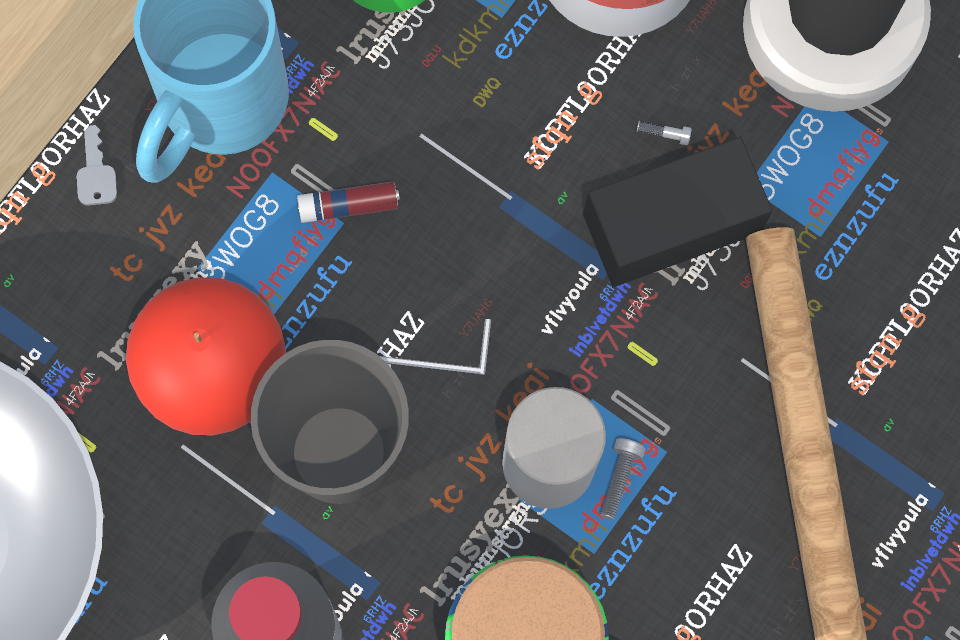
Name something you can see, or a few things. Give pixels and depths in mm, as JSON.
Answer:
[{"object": "battery", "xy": [348, 202], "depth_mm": 1141}, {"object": "mug", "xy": [208, 58], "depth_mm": 1168}]

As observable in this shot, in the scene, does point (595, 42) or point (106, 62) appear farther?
point (106, 62)

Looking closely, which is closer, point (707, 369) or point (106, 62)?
point (707, 369)

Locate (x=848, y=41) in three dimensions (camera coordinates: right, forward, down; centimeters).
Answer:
(18.3, 112.2, -13.9)

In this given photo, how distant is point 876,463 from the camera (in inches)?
44.45

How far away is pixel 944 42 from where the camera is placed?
46.49 inches

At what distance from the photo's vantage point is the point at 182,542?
1114 mm

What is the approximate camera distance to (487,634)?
100.5 centimetres

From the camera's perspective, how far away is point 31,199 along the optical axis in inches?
45.39

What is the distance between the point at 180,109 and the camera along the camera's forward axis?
3.610 feet

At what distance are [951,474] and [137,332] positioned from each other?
1.342 ft

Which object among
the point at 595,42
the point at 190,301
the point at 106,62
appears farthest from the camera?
the point at 106,62

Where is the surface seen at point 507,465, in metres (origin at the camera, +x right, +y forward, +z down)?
(0.013, 1.086, 0.070)

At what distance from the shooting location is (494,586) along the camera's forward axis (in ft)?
3.312

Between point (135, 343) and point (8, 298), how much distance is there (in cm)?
9.9

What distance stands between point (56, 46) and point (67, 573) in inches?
41.37

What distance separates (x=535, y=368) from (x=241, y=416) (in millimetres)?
154

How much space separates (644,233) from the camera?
3.641ft
